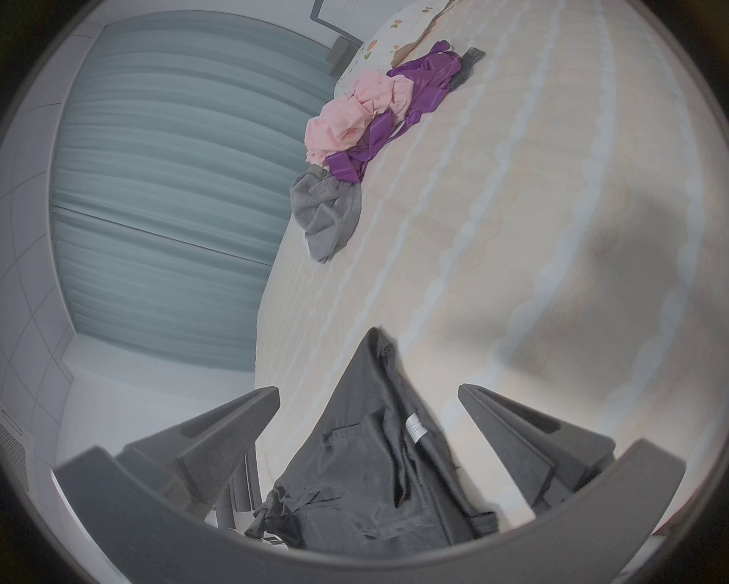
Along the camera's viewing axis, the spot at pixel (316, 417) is 297 millimeters out.
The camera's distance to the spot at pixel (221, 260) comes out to 1377 millimeters.
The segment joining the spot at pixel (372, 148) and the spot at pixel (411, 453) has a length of 441 millimeters.
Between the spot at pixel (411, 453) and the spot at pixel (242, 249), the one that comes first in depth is the spot at pixel (411, 453).
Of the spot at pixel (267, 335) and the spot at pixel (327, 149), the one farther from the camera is the spot at pixel (267, 335).
